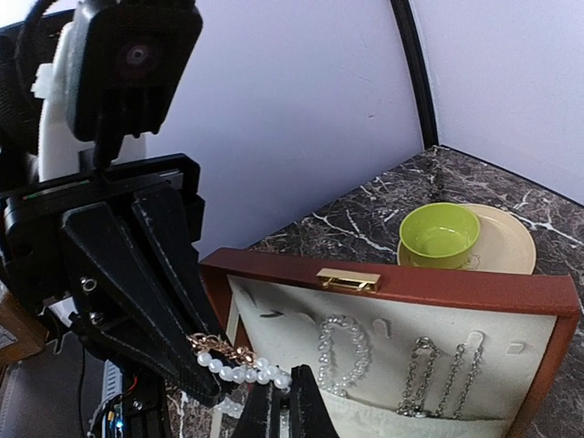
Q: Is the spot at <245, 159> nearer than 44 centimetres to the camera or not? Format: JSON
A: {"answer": false}
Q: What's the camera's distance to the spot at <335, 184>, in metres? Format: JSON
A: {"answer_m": 0.682}
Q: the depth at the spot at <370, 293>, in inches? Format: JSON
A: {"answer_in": 5.6}
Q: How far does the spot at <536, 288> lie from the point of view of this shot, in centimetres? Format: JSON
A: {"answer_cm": 10.7}
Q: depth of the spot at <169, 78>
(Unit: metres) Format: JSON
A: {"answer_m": 0.091}
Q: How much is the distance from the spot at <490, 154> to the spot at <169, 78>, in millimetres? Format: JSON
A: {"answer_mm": 665}
